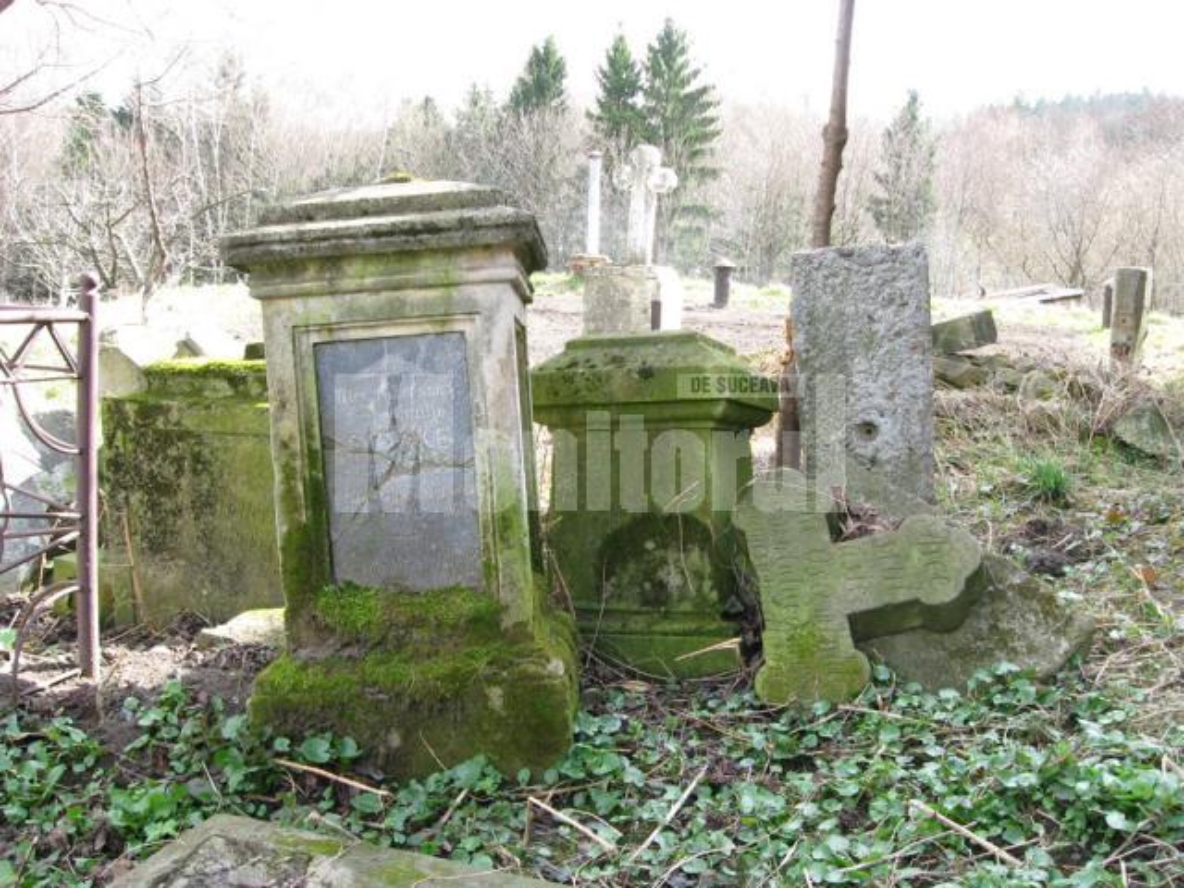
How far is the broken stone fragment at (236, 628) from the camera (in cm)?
351.2
